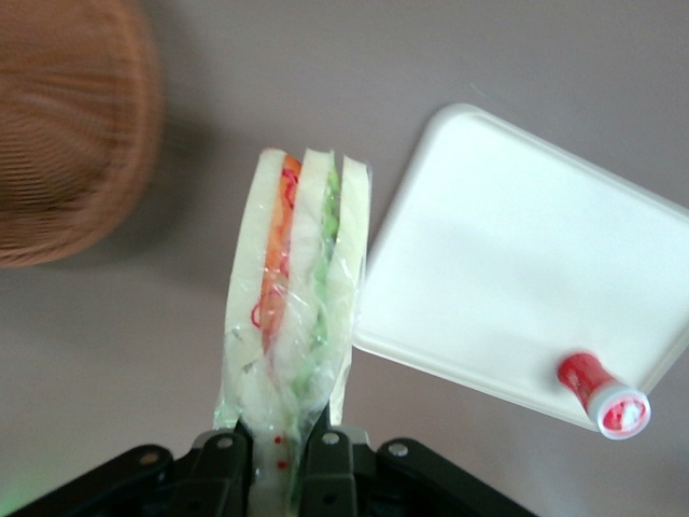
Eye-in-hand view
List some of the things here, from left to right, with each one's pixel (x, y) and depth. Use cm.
1. brown wicker basket: [81, 108], 35.5 cm
2. white tray: [501, 253], 43.3 cm
3. red bottle: [619, 410], 41.5 cm

